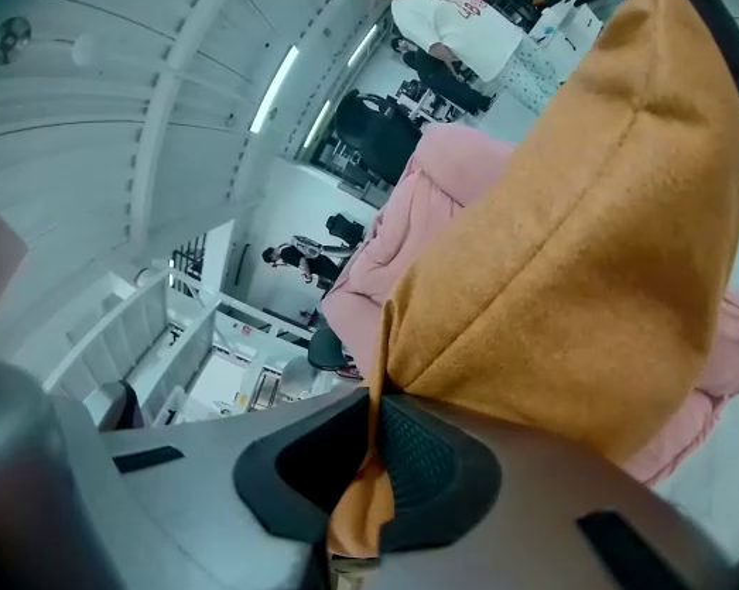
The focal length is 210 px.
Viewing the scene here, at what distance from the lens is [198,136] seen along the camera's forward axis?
5.484ft

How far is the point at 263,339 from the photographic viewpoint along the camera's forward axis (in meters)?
1.355

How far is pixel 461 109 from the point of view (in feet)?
8.871

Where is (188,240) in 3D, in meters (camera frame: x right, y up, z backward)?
(-2.304, 0.657, -2.189)

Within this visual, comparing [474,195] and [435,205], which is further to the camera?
[435,205]

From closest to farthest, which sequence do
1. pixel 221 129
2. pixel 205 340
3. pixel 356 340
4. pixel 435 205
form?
pixel 435 205 < pixel 356 340 < pixel 205 340 < pixel 221 129

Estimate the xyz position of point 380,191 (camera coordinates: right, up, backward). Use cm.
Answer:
(25.0, 237.3, -451.7)

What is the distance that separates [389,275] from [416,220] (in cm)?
16.3

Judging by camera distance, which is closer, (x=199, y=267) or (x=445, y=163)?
(x=445, y=163)

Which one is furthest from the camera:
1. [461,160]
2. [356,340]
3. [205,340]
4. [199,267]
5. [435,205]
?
[199,267]

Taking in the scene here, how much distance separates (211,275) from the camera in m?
3.795

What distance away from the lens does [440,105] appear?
132.79 inches

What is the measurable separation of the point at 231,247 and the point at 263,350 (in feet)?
11.829

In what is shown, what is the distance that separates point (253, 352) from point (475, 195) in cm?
179.1

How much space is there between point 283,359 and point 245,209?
3.280 metres

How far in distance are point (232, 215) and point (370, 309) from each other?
366.9cm

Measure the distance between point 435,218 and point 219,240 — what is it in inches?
168.01

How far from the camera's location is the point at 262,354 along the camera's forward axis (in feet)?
3.722

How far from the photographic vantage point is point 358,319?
24.40 inches

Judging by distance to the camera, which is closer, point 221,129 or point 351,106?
point 351,106

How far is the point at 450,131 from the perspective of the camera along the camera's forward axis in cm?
37.8

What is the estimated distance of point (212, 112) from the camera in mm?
1616

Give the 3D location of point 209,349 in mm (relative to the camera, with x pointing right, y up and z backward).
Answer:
(-1249, -439, -1435)
